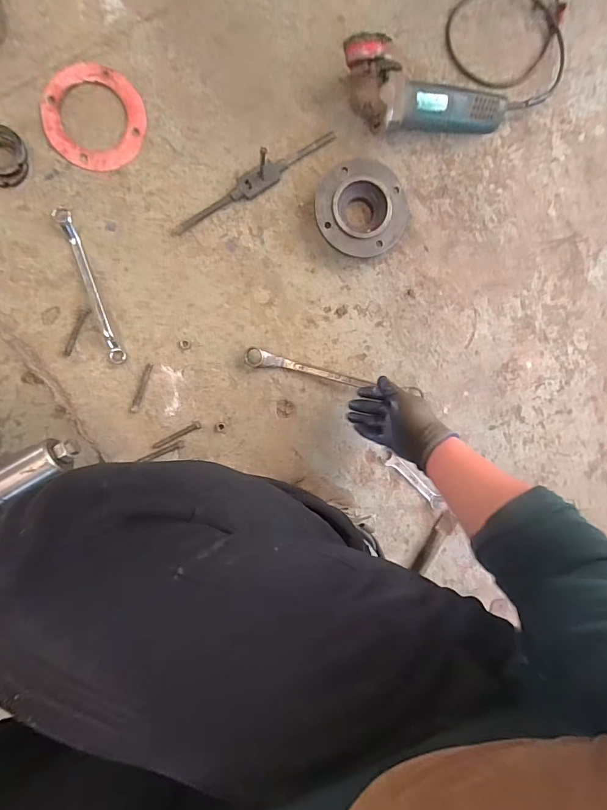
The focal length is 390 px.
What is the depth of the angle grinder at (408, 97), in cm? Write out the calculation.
Edge pixels: (343, 43), (500, 125)
Physical span across the line of sight ≈ 28.4 cm
Span in pixels = √((500 - 343)² + (125 - 43)²) = 177 px
Distance from the camera = focal length × physical span / span in pixels = 390 × 28.4 / 177 = 62.6 cm
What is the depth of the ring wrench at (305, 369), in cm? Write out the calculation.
Edge pixels: (244, 353), (421, 396)
Physical span across the line of sight ≈ 32.3 cm
Span in pixels = √((421 - 244)² + (396 - 353)²) = 182 px
Distance from the camera = focal length × physical span / span in pixels = 390 × 32.3 / 182 = 69.2 cm
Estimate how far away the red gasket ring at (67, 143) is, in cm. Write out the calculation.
Edge pixels: (93, 62), (93, 172)
Physical span across the line of sight ≈ 17.2 cm
Span in pixels = 172 - 62 = 110 px
Distance from the camera = focal length × physical span / span in pixels = 390 × 17.2 / 110 = 61.0 cm
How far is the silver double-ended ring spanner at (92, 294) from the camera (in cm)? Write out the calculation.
Edge pixels: (59, 208), (121, 364)
Physical span across the line of sight ≈ 27.2 cm
Span in pixels = √((121 - 59)² + (364 - 208)²) = 168 px
Distance from the camera = focal length × physical span / span in pixels = 390 × 27.2 / 168 = 63.1 cm
